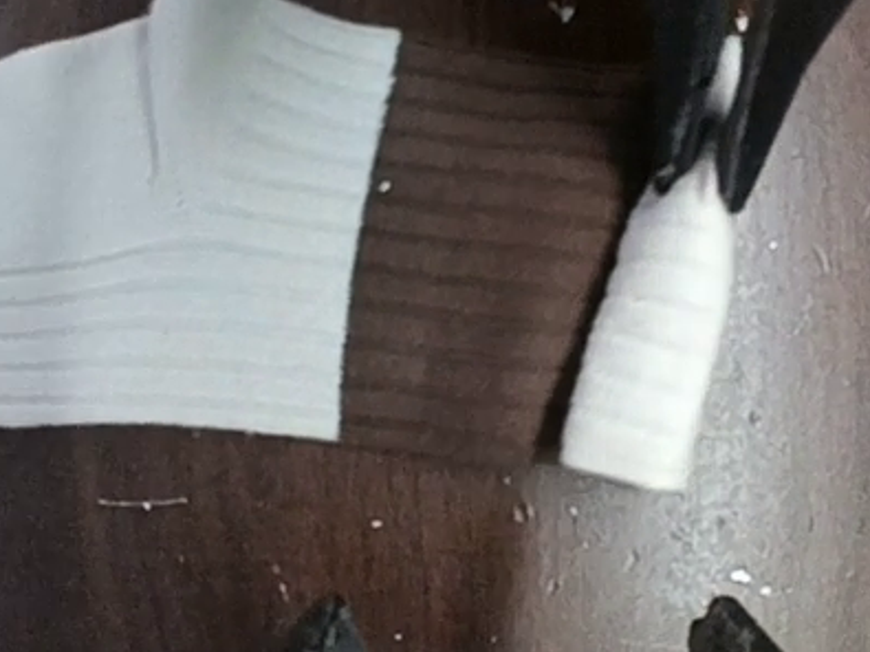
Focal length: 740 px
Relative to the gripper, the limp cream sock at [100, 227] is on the left.
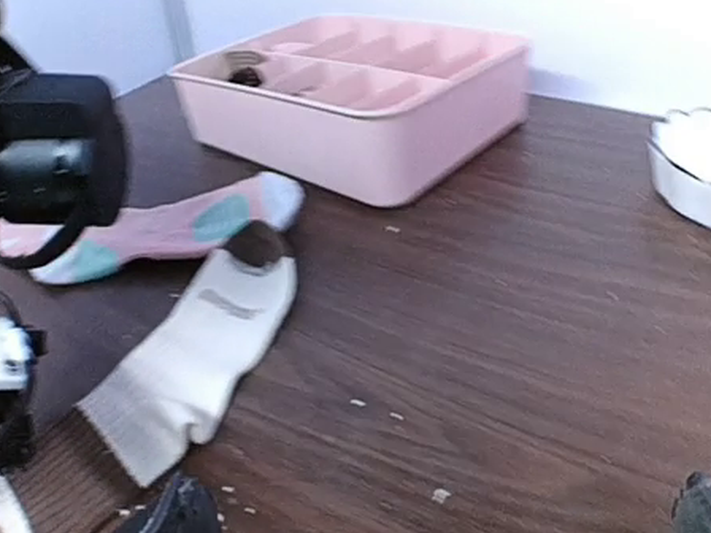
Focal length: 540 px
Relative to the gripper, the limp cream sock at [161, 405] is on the left.
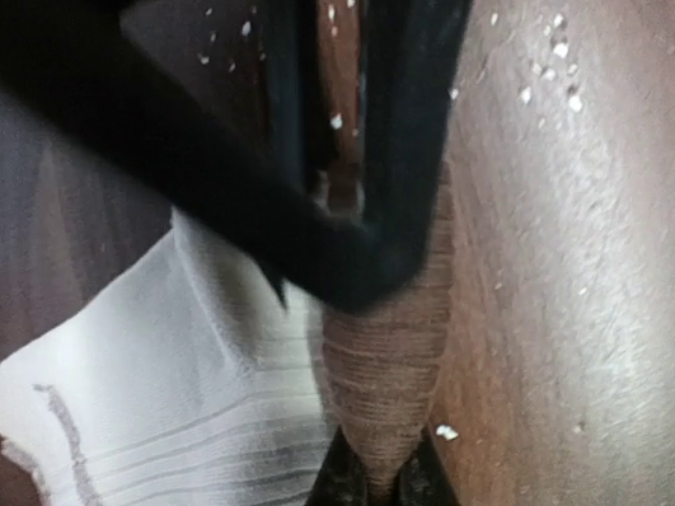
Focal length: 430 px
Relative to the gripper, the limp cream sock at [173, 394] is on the left.
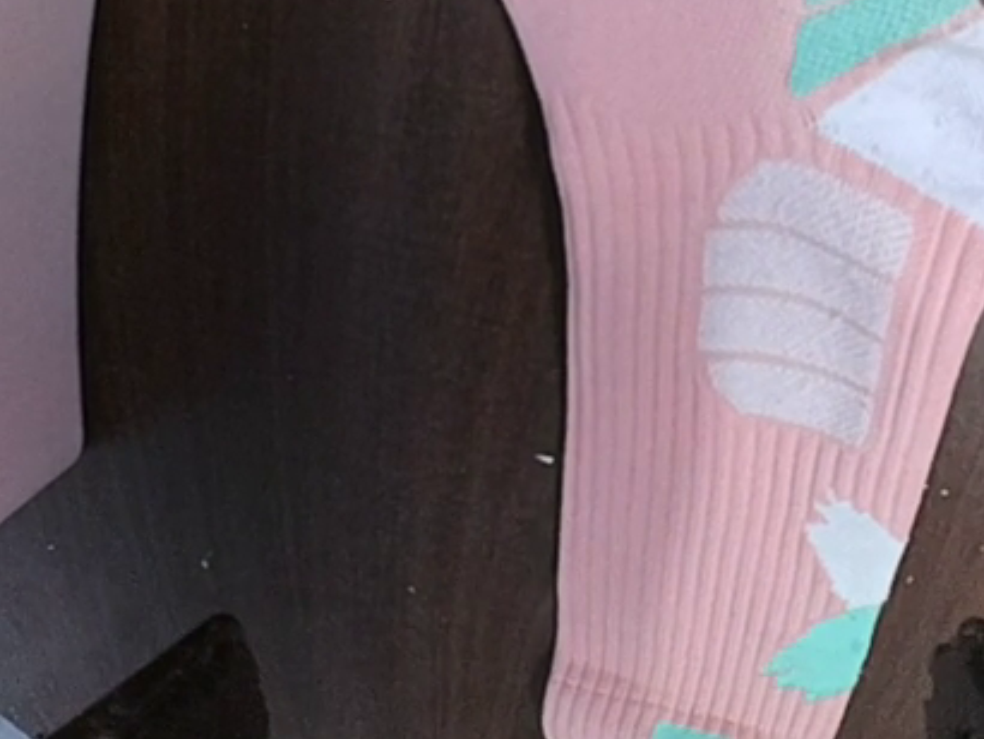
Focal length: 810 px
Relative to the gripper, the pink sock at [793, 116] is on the right.
